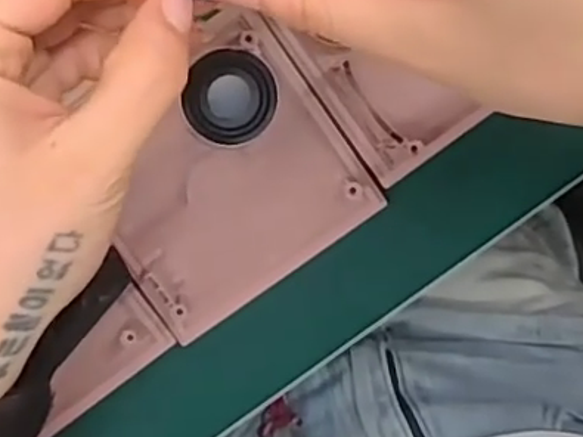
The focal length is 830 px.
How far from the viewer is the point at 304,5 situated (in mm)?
211

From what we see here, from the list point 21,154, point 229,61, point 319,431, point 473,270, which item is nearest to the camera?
point 21,154

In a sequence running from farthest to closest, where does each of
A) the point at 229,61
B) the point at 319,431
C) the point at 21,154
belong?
1. the point at 319,431
2. the point at 229,61
3. the point at 21,154

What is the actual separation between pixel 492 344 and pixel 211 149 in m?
0.234

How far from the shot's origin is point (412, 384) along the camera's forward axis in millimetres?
452

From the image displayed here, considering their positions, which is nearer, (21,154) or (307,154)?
(21,154)

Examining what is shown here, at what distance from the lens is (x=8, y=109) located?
201mm

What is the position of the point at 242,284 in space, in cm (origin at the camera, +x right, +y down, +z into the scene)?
(-2.1, 2.8, 36.3)

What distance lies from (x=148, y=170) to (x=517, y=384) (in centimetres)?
25.9

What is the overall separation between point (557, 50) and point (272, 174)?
171 millimetres

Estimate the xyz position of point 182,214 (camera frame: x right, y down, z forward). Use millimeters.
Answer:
(-47, -2, 353)

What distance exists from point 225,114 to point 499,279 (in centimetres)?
24.2

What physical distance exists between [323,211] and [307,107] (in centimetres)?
4.5

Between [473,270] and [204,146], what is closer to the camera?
[204,146]

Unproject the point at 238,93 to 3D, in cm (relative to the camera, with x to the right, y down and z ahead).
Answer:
(-2.2, -5.2, 34.6)

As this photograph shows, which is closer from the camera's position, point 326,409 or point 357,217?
point 357,217

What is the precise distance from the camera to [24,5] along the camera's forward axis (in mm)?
203

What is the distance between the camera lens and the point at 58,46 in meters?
0.244

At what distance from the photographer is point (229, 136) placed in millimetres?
349

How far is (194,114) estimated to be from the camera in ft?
1.130

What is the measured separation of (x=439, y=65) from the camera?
0.210 metres

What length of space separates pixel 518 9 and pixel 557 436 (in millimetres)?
313

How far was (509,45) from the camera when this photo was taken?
0.663 ft
